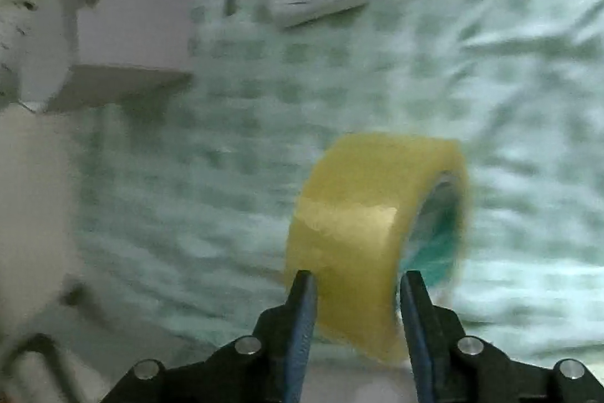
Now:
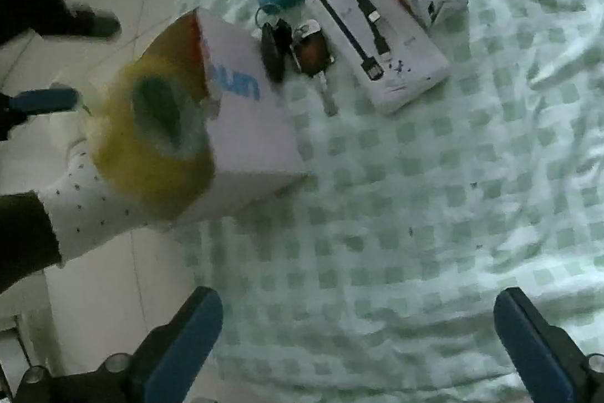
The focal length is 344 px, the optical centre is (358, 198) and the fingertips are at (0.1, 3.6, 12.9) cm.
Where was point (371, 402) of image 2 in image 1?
[204, 323]
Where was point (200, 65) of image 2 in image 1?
out of view
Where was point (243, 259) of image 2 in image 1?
[115, 149]
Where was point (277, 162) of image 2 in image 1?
[153, 55]
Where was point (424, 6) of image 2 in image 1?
out of view
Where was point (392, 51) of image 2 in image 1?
out of view
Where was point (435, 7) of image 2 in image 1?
out of view
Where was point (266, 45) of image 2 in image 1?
out of view
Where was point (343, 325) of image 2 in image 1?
[185, 240]
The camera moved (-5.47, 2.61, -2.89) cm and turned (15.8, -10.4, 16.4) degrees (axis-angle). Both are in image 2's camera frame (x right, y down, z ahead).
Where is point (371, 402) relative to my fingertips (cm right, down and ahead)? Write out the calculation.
Match in image 1: (204, 323)
Lens distortion: too large to triangulate
Depth by eye ≈ 26.9 cm
Right of the camera ≈ 1.2 cm
Down from the camera ≈ 18.3 cm
Offset = (right, down, depth) - fingertips = (1.2, 18.3, 26.9) - (0.1, 3.6, 12.9) = (1.1, 14.7, 14.0) cm
Between the fingers? no
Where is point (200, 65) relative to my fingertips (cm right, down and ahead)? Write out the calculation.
Match in image 1: out of view, so can't triangulate
Depth by eye ≈ 21.5 cm
Right of the camera ≈ -11.3 cm
Down from the camera ≈ -9.6 cm
Offset = (right, down, depth) - fingertips = (-11.3, -9.6, 21.5) - (0.1, 3.6, 12.9) = (-11.4, -13.2, 8.6) cm
Between the fingers? no
